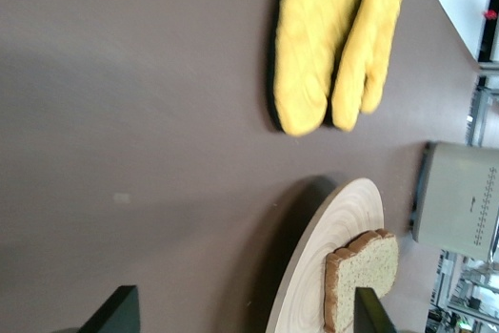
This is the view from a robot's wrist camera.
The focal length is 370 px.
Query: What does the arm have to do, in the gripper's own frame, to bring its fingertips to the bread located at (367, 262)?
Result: right 0.142 metres / down 0.094 metres / forward 0.329 metres
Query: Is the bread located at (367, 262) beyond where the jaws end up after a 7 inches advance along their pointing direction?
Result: yes
